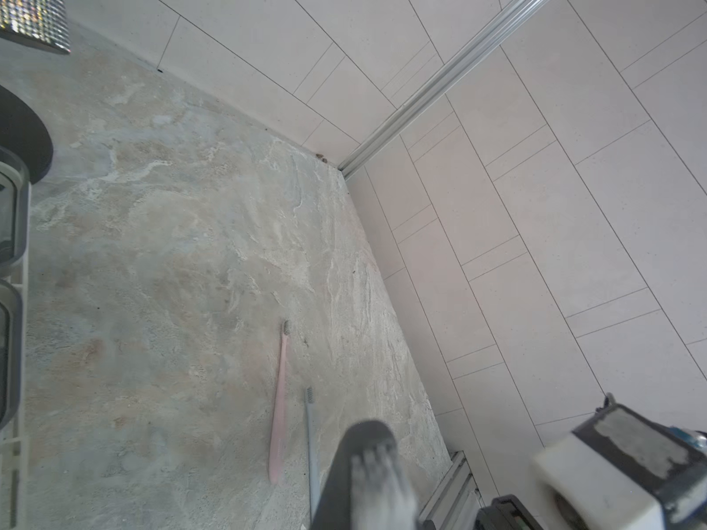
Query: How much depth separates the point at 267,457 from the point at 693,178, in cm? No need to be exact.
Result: roughly 13 cm
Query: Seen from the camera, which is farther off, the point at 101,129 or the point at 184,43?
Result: the point at 184,43
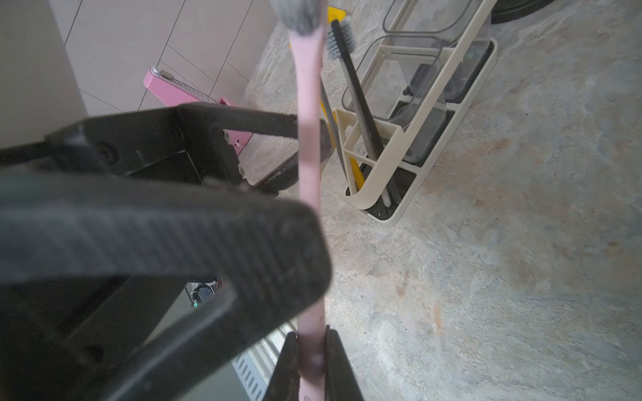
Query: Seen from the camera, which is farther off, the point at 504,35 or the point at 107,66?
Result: the point at 107,66
